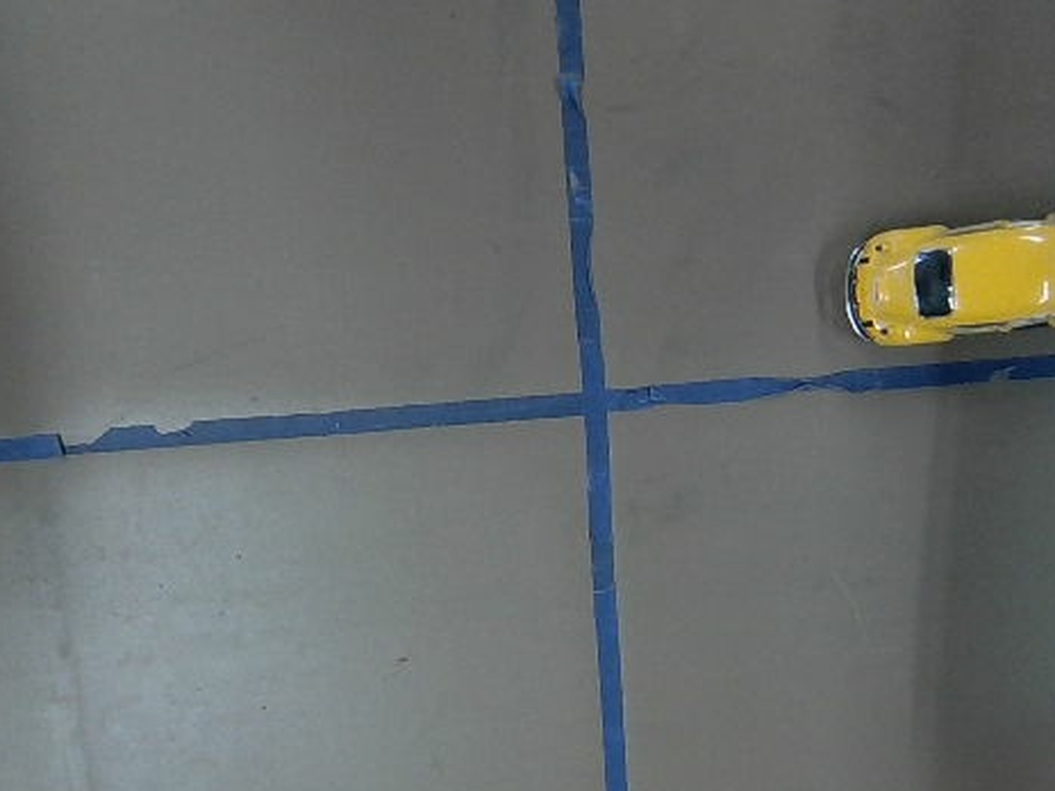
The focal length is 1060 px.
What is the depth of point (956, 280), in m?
0.419
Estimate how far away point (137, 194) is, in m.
0.438
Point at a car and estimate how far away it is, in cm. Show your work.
Location: (933, 282)
Edges: (989, 223), (1002, 331)
Size in the image = sqrt((1002 - 989)^2 + (331 - 223)^2) = 109 px
Actual size ≈ 4.3 cm
Depth = focal length * actual size / size in the image = 1060 * 4.3 / 109 = 41.8 cm
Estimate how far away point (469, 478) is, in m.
0.464
